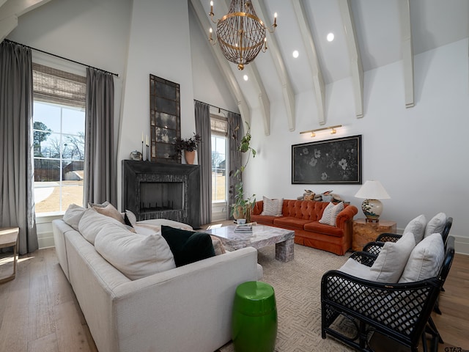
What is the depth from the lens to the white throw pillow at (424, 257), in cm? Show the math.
Edges: (437, 233), (416, 281)
Actual span across the line of sight ~ 32.6 cm
Span in pixels = sqrt((437 - 416)**2 + (281 - 233)**2) = 52 px
Focal length ~ 220 px
Distance from the camera = focal length * actual span / span in pixels = 220 * 32.6 / 52 = 137.9 cm
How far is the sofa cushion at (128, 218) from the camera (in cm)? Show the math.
Edges: (126, 209), (133, 226)
Actual span across the line of sight ~ 25.3 cm
Span in pixels = sqrt((133 - 126)**2 + (226 - 209)**2) = 18 px
Distance from the camera = focal length * actual span / span in pixels = 220 * 25.3 / 18 = 309.2 cm
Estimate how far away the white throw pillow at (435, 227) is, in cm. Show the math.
Edges: (445, 213), (424, 238)
Actual span across the line of sight ~ 28.1 cm
Span in pixels = sqrt((445 - 424)**2 + (238 - 213)**2) = 33 px
Distance from the camera = focal length * actual span / span in pixels = 220 * 28.1 / 33 = 187.3 cm
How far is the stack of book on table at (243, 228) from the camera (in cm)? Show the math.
Edges: (234, 228), (252, 228)
Actual span across the line of sight ~ 27.0 cm
Span in pixels = 252 - 234 = 18 px
Distance from the camera = focal length * actual span / span in pixels = 220 * 27.0 / 18 = 330.0 cm
